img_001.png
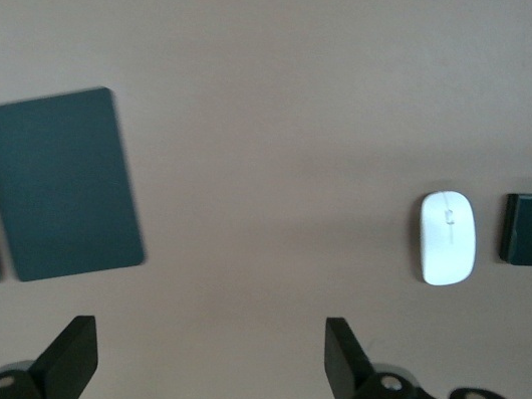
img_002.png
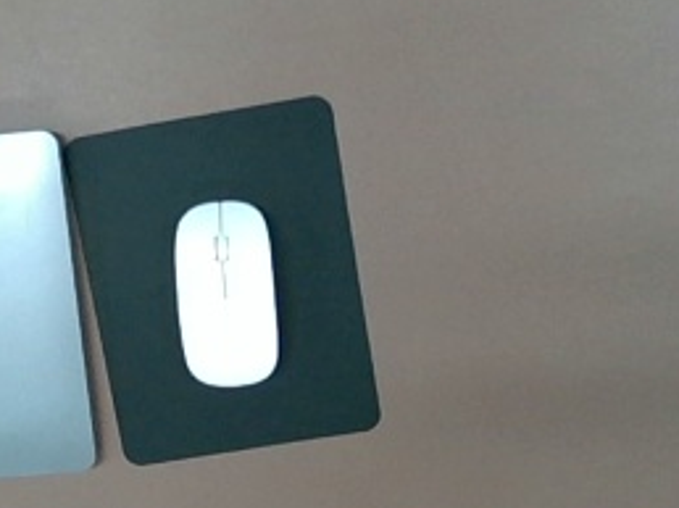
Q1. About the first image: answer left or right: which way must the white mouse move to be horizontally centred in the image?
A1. Left

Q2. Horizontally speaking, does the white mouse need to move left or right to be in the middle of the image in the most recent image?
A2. Right

